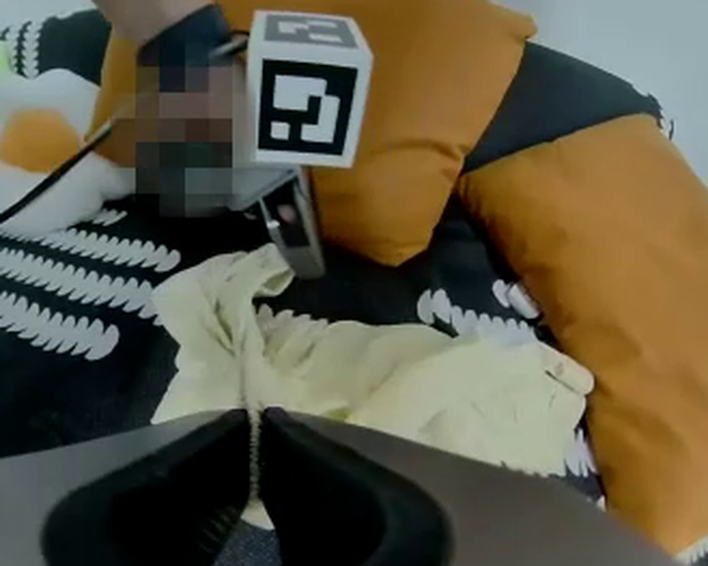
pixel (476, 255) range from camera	46 centimeters.
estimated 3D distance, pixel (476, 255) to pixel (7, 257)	67 centimeters.
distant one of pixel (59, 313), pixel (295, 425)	Pixel (59, 313).
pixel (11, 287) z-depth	26 centimeters.
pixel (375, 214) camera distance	40 centimeters.
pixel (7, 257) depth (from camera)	28 centimeters.
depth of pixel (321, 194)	38 centimeters.
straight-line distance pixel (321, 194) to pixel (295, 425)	32 centimeters.
